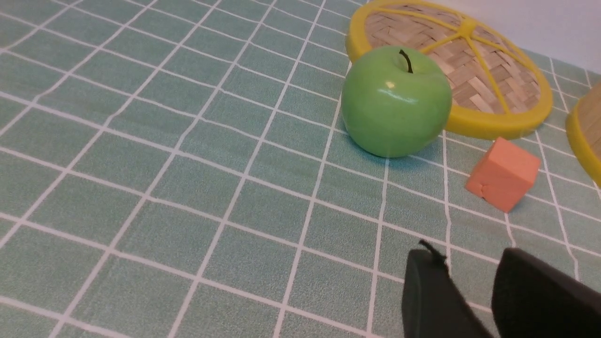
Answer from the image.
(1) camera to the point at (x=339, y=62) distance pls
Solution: Roughly 40.8 centimeters.
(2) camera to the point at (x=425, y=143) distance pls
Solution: Roughly 30.8 centimeters.
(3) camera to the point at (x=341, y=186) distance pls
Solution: Roughly 29.7 centimeters.
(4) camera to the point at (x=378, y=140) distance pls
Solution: Roughly 30.3 centimeters.
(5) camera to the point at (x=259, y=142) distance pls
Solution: Roughly 30.6 centimeters.
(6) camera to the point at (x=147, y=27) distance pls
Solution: Roughly 36.5 centimeters.
